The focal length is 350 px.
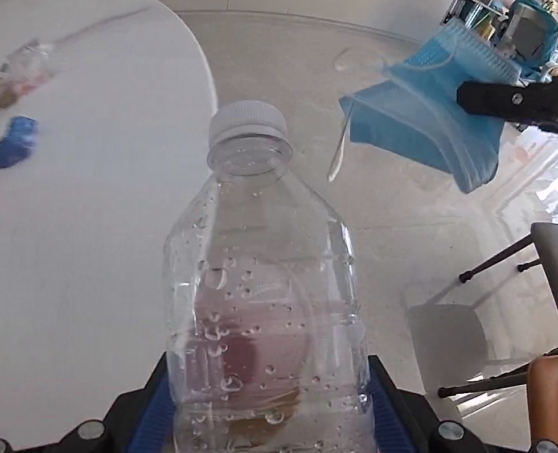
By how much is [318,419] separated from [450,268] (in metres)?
1.42

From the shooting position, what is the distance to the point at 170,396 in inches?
3.50

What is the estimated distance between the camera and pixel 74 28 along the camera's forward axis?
40.4cm

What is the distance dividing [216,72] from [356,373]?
5.714ft

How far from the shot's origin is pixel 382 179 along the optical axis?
146.5 centimetres

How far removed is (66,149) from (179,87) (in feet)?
0.46

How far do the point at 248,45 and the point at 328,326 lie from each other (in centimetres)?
201.8

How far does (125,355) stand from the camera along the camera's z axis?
207 millimetres

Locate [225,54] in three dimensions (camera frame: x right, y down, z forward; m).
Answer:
(-0.275, -0.932, 1.710)

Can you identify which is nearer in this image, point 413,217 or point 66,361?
point 66,361

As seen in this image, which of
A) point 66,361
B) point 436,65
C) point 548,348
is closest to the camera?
point 436,65

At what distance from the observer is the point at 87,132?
0.30m

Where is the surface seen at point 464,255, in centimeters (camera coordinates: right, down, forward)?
(81.1, 10.0, 137.8)

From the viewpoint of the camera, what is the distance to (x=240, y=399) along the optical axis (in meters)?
0.08

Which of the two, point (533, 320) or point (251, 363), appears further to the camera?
point (533, 320)

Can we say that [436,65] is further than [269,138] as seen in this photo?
Yes

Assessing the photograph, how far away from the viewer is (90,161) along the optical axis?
0.28 metres

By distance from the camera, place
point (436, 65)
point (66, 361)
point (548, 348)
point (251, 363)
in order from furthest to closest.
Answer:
point (548, 348) > point (66, 361) > point (436, 65) > point (251, 363)

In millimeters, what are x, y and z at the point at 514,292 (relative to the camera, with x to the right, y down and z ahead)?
(1111, 267, 1363)

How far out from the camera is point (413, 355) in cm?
108.3

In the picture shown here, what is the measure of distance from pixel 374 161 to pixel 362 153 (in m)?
0.06

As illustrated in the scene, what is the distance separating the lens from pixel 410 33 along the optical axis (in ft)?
7.63

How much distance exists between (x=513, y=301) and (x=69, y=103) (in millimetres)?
1724
